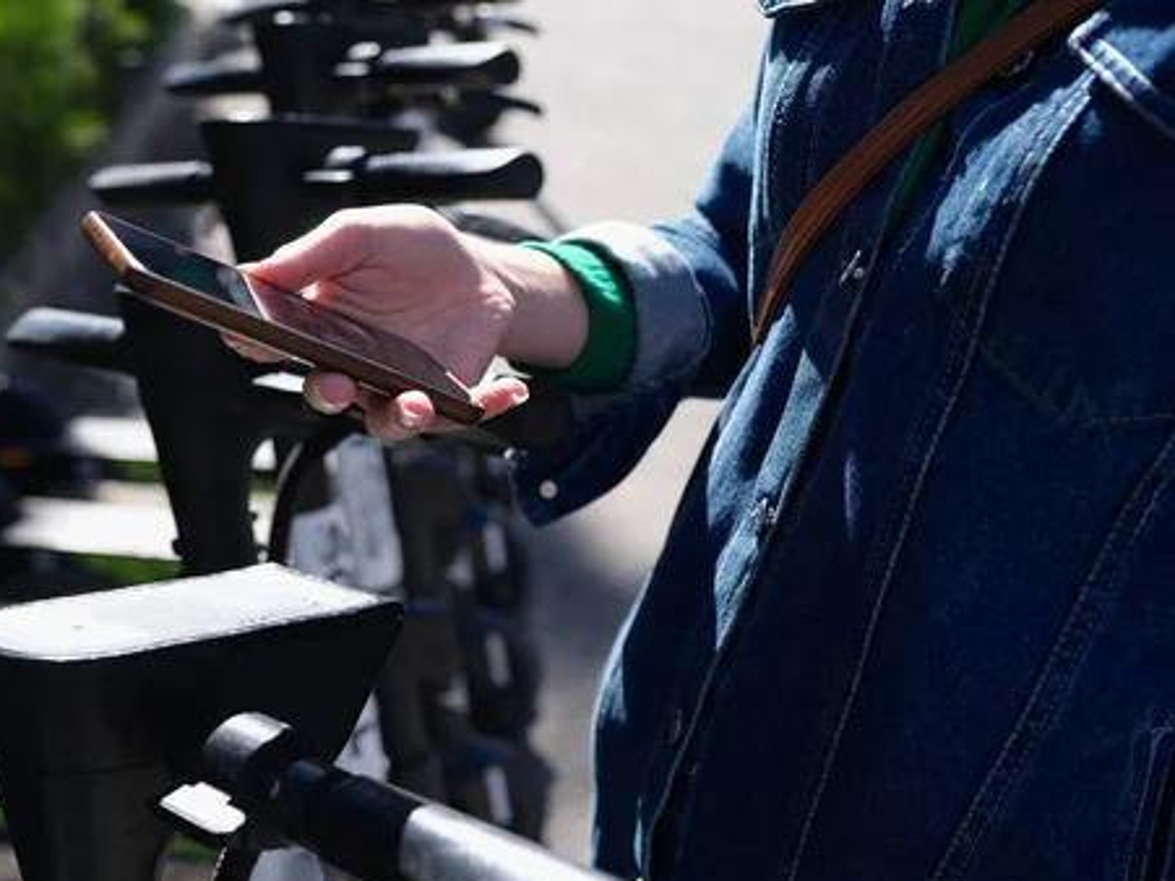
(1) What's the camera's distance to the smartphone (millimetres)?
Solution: ~1122 millimeters
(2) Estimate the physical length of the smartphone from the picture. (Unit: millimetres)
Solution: ~146 millimeters
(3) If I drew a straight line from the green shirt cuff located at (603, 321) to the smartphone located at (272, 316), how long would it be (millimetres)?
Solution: ~207 millimeters
